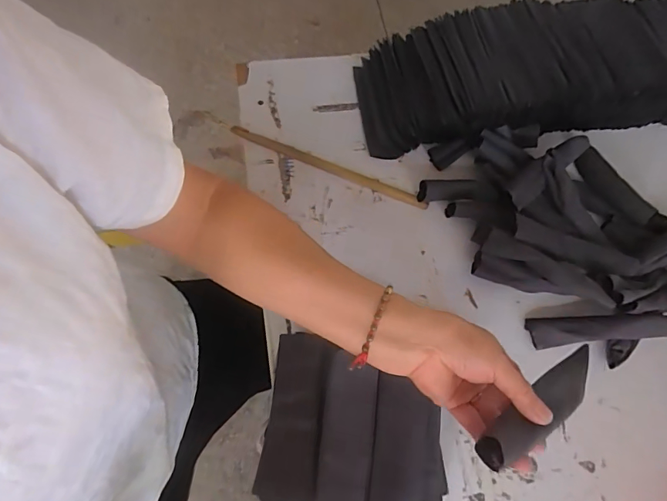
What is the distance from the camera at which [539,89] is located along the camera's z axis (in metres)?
0.516

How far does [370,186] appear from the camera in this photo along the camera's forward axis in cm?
57.4

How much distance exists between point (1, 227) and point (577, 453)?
1.811ft

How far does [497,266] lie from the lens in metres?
0.515

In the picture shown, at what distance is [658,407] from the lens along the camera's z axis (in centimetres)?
49.7

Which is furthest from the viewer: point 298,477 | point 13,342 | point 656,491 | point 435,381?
point 656,491

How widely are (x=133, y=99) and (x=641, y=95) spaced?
0.591 m

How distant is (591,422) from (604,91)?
38.5cm

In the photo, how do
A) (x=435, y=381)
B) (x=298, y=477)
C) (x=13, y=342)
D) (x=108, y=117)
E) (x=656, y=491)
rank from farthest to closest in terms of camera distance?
(x=656, y=491) > (x=298, y=477) > (x=435, y=381) > (x=108, y=117) > (x=13, y=342)

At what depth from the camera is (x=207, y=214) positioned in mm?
371

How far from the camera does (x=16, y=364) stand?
21.5 centimetres

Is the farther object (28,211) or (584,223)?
(584,223)

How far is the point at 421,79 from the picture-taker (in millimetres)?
568

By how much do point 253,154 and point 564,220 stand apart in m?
0.393

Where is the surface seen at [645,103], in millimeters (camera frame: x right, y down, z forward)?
(401, -189, 570)

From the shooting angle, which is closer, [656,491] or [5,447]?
[5,447]

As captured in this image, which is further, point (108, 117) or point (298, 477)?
point (298, 477)

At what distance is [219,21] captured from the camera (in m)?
2.083

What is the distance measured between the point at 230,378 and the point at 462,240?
0.361 m

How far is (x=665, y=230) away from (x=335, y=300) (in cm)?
46.4

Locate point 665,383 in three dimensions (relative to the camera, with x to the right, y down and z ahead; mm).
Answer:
(377, 150, 503)

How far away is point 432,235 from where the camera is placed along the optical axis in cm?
55.3

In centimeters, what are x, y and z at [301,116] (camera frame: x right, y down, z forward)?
(-4.3, -18.4, 60.7)
